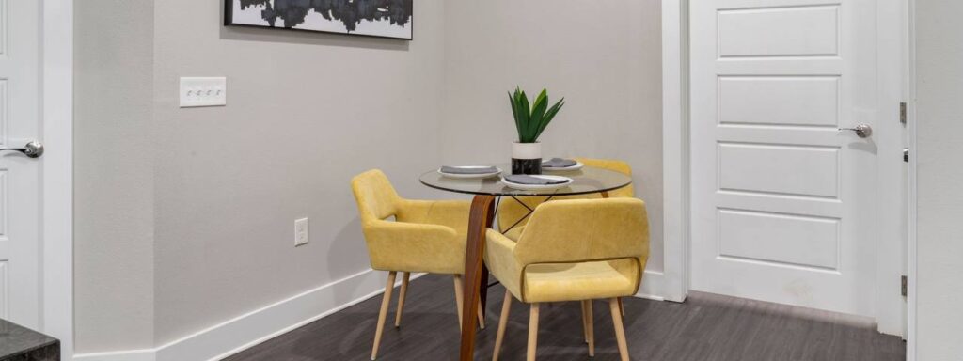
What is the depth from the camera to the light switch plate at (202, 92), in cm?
273.8
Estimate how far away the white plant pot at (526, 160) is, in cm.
291.2
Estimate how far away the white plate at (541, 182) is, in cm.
258.4
